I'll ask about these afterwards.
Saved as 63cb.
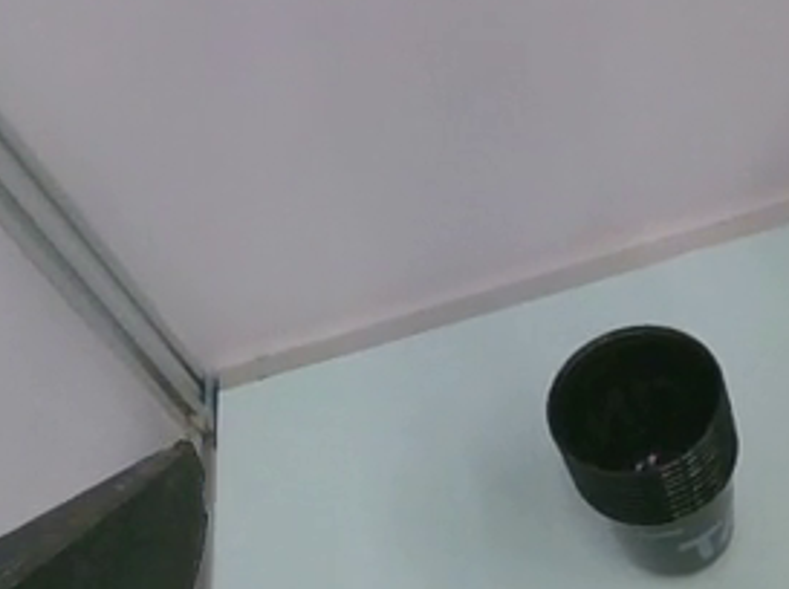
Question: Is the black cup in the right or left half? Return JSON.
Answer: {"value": "right"}

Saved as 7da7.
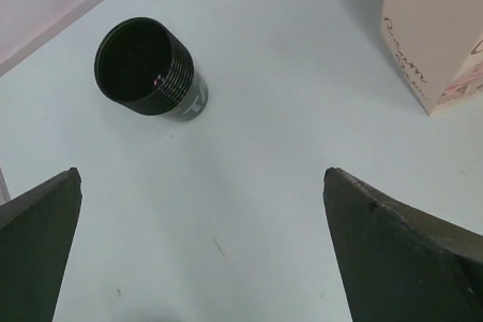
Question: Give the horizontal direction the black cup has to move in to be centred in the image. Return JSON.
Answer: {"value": "right"}

